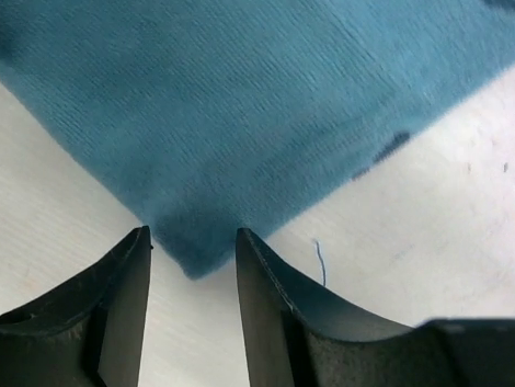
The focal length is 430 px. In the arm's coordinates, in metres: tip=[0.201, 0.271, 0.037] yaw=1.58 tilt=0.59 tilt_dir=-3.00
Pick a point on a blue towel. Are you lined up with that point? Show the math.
Blue towel: pixel (225, 65)
Spot straight below the gripper: (193, 230)
Error right in the picture ≈ 0.011 m
Error up in the picture ≈ 0.058 m
Picture right, in the arm's axes = (cos(yaw), sin(yaw)) = (cos(1.58), sin(1.58)) = (-0.009, 1.000)
Picture up, in the arm's axes = (-sin(yaw), cos(yaw)) = (-1.000, -0.009)
Move = error right × picture right + error up × picture up = 0.011 × (-0.009, 1.000) + 0.058 × (-1.000, -0.009) = (-0.058, 0.010) m
New position = tip + move = (0.201, 0.271) + (-0.058, 0.010) = (0.143, 0.281) m
Distance to move = √((-0.058)² + 0.010²) = 0.059 m
Lined up (within 0.02 m)? 0.059 ≥ 0.02, so no
